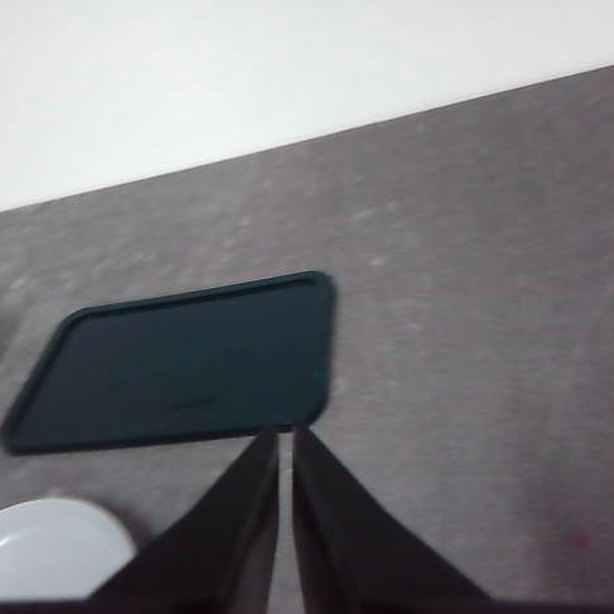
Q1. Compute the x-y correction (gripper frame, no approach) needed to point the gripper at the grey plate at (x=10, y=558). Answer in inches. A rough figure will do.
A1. Shift 7 in to the left and 8 in down.

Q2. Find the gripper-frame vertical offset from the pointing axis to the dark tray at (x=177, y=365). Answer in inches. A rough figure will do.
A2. The up/down move of the end effector in its own frame that lines it up with the dark tray at (x=177, y=365) is 5 in down.

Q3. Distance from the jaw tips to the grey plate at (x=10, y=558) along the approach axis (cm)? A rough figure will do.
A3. Estimated 18 cm.

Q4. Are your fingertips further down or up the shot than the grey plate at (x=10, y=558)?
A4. In the shot, the fingertips appear further up.

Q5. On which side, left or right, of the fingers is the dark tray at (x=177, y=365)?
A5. Left!

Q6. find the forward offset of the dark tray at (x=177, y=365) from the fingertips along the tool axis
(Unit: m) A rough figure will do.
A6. 0.30 m in the pointing direction.

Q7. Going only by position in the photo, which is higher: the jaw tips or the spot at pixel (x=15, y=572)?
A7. The jaw tips are higher in the photo.

